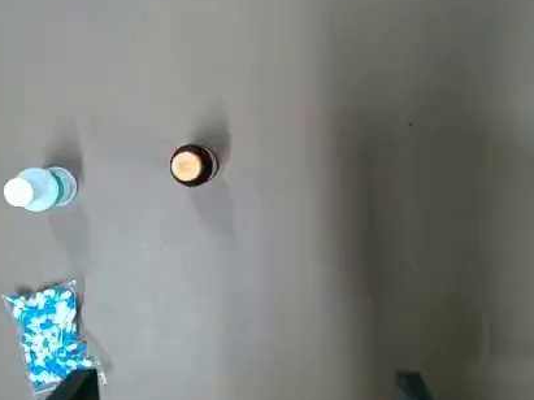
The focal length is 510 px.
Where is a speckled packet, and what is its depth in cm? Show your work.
Pixel: (56, 351)
Edge pixels: (21, 345), (78, 328)
Apparent size = √((78 - 21)² + (345 - 328)²) = 59 px
Actual size ≈ 7.4 cm
Distance from the camera = focal length · actual size / apparent size = 510 · 7.4 / 59 = 64.0 cm
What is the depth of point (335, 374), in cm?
63.0
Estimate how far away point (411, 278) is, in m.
0.619
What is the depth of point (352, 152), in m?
0.601
